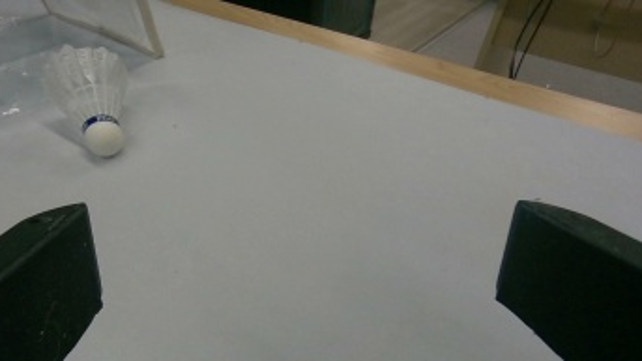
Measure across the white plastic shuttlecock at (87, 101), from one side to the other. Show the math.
True span ≈ 4.9 cm
Edges: (54, 100), (121, 102)
Apparent span = √((121 − 54)² + (102 − 100)²) = 67 px
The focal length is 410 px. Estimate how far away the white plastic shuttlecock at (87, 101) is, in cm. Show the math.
Distance from the camera = focal length × true span ÷ apparent span = 410 × 4.9 ÷ 67 = 30.0 cm
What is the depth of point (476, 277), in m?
0.220
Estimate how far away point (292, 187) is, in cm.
27.3
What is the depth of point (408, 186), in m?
0.274
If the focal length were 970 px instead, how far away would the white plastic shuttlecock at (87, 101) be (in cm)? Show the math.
Distance from the camera = focal length × true span ÷ apparent span = 970 × 4.9 ÷ 67 = 70.9 cm
